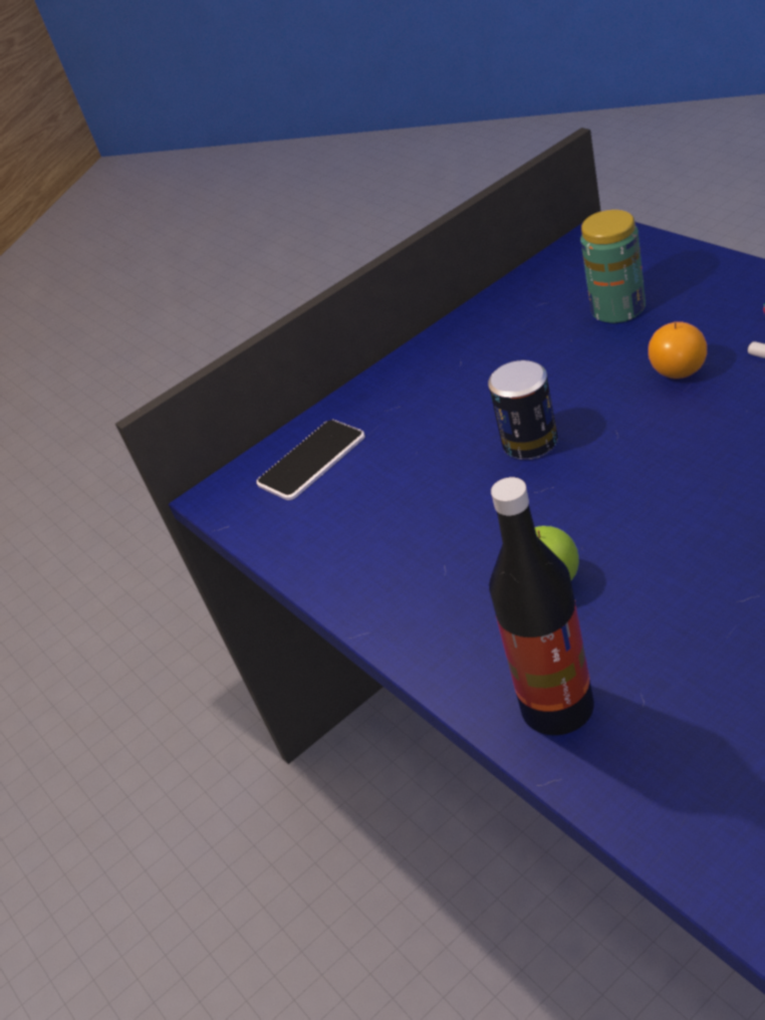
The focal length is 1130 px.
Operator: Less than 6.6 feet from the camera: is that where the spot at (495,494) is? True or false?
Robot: true
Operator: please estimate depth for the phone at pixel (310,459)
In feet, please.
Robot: ~5.2 feet
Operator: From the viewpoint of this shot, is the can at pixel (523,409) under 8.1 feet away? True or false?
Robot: true
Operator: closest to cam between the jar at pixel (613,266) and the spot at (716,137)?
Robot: the jar at pixel (613,266)
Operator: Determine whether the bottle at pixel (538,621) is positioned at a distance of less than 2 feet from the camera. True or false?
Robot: false
